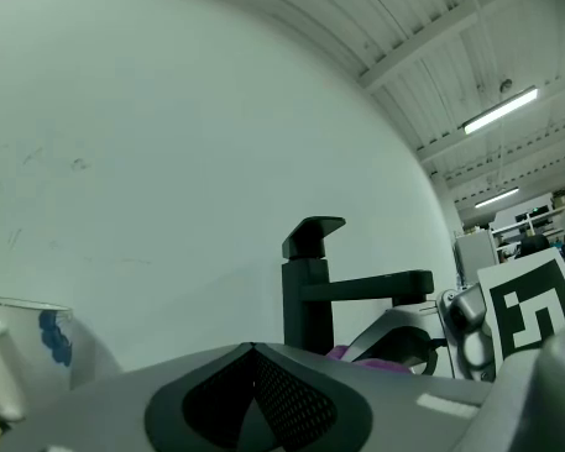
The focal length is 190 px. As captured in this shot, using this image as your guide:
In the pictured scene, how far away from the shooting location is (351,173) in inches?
20.70

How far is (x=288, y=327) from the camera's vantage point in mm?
181

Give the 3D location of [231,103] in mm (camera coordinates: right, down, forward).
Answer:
(-91, -245, 333)

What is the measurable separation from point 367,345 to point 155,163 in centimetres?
30.9

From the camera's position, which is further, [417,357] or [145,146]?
[145,146]

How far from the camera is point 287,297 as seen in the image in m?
0.194

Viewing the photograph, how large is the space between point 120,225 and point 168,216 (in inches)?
2.17

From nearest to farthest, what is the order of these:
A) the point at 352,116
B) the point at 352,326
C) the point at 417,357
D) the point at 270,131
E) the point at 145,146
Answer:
the point at 417,357 → the point at 145,146 → the point at 352,326 → the point at 270,131 → the point at 352,116

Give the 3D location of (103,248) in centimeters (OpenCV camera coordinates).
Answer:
(-17.9, 1.7, 13.7)

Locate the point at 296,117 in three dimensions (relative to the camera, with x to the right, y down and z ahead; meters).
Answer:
(0.039, -0.273, 0.452)

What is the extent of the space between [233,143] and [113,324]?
0.984 ft

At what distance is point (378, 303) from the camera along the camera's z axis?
403 mm

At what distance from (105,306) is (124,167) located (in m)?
0.163

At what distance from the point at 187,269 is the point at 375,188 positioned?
0.618 m

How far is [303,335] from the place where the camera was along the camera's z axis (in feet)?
0.544

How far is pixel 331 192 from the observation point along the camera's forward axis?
42.1 centimetres

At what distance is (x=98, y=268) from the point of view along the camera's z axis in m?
0.127

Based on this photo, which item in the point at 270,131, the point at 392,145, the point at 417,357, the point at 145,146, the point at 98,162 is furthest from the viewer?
the point at 392,145

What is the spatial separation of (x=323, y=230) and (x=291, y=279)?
63 mm

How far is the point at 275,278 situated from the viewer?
25.4cm

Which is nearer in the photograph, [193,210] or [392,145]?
[193,210]

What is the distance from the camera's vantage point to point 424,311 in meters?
0.133

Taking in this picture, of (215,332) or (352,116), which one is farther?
(352,116)
